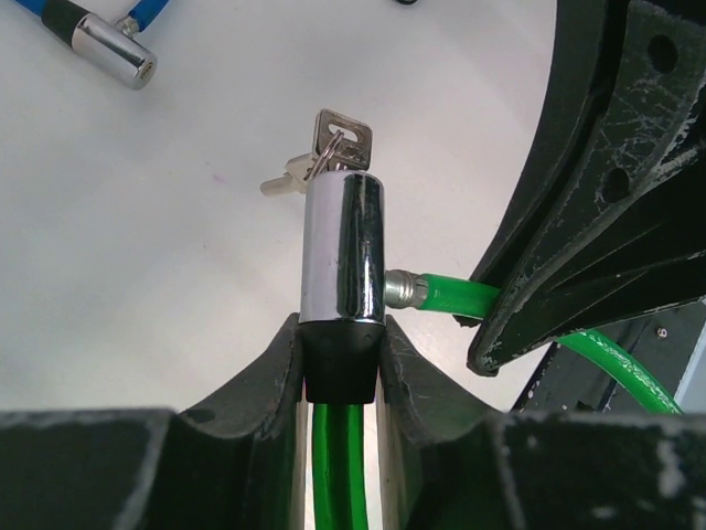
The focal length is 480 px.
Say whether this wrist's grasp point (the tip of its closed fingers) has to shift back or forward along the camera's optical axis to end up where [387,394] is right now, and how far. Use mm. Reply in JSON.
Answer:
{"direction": "back", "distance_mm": 44}

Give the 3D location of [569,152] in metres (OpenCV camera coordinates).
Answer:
(0.060, -0.031, 0.131)

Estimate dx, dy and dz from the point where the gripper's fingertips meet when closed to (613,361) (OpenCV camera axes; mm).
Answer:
(102, 18, 31)

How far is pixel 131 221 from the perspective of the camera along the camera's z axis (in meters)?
0.27

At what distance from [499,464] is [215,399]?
57 mm

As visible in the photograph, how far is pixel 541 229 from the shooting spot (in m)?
0.14

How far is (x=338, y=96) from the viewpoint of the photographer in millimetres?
346

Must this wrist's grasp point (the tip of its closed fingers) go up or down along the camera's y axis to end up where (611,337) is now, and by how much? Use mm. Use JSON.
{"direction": "down", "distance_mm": 42}

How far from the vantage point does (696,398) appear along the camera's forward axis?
0.42m

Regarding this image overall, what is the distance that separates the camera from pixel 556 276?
0.478 ft

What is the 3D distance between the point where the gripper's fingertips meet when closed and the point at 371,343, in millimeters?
34

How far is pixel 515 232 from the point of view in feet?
0.49

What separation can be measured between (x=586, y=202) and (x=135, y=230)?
0.780 feet

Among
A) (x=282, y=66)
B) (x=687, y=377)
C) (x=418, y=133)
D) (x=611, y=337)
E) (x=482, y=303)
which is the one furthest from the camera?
(x=687, y=377)

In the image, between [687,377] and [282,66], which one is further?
[687,377]

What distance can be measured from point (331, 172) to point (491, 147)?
0.991 ft

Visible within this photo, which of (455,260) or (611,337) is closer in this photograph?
(455,260)

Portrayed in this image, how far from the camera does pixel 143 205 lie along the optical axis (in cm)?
27.7

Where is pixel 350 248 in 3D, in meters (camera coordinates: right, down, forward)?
(-0.001, -0.004, 0.120)

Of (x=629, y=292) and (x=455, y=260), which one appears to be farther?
(x=455, y=260)

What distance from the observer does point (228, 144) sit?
306 mm

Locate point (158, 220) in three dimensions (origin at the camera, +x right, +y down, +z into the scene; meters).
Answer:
(-0.115, -0.026, 0.278)

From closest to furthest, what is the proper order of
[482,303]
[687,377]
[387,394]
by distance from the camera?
[387,394]
[482,303]
[687,377]

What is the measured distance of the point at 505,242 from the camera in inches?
6.09

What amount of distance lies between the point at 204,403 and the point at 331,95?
302 millimetres

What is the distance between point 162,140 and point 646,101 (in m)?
0.26

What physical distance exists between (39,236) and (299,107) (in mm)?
181
